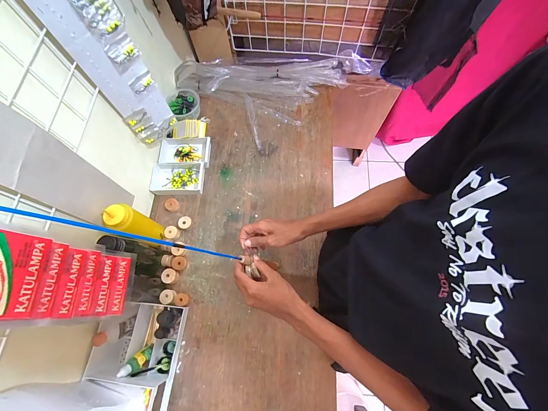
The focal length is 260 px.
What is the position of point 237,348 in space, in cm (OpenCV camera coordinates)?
(-8.4, 32.5, 59.1)

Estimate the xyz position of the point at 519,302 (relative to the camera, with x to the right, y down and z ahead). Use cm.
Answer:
(17.8, 7.0, 18.8)

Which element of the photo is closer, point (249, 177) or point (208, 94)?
point (249, 177)

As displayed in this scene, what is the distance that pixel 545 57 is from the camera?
0.207 metres

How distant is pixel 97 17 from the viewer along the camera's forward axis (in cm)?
40.7

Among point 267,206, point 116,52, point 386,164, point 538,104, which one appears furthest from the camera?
point 386,164

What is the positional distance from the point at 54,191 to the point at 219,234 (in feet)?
1.156

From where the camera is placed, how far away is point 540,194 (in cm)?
19.0

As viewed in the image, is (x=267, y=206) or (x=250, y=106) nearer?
(x=267, y=206)

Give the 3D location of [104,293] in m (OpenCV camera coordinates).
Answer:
(-0.289, 0.150, 0.443)

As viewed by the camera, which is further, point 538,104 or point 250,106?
point 250,106

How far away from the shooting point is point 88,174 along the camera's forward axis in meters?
0.481

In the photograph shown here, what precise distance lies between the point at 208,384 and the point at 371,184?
1.255 meters

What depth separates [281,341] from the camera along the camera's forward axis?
0.595m

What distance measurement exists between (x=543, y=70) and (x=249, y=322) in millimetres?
615

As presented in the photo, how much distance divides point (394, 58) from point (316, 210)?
57.6cm

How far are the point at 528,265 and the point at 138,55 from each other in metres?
0.626

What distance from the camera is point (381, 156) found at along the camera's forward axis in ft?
5.041

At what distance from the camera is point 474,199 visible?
24.6cm

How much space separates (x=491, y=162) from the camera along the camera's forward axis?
0.788ft

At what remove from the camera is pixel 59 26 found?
0.388 m

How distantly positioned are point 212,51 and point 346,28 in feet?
1.526

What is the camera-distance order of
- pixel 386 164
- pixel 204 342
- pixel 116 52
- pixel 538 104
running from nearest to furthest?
1. pixel 538 104
2. pixel 116 52
3. pixel 204 342
4. pixel 386 164
